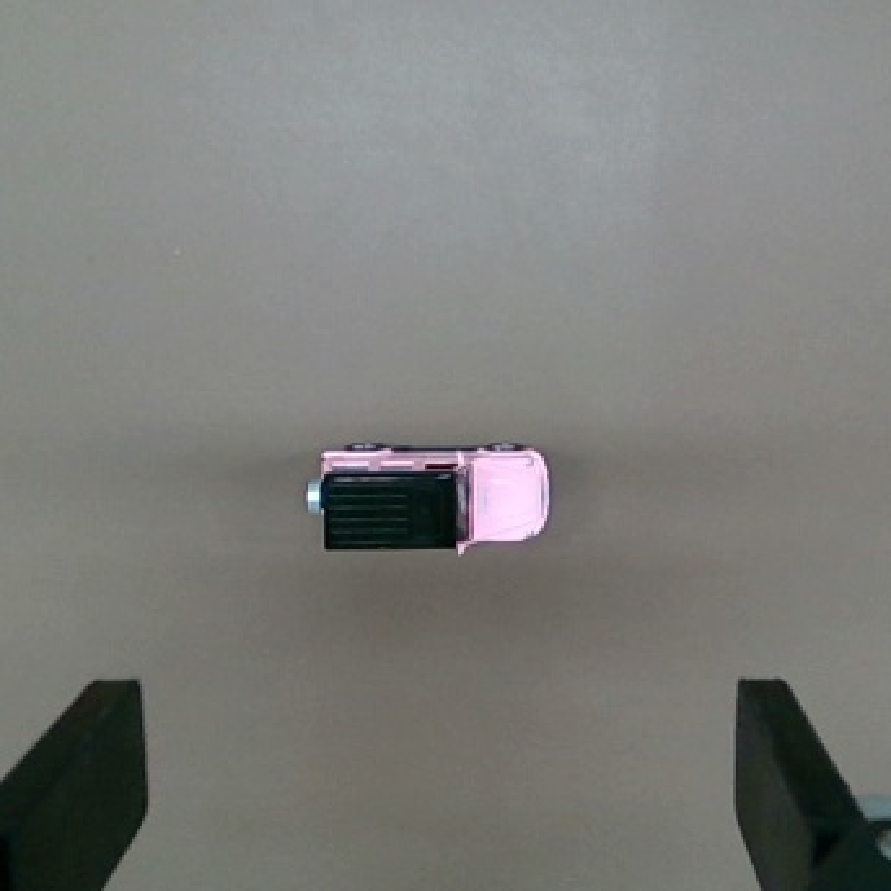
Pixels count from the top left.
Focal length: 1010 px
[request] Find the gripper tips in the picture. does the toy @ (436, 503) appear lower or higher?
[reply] In the picture, the toy @ (436, 503) appears higher than the gripper tips.
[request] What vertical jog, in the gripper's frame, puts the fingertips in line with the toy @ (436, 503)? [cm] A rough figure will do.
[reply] It's 7 centimeters down in the gripper's frame.
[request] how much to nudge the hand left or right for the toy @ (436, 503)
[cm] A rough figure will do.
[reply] Approximately 3 centimeters to the left.
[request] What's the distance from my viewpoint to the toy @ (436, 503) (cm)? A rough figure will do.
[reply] The toy @ (436, 503) sits about 53 centimeters away.
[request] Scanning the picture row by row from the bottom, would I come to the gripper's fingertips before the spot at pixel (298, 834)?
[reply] No.
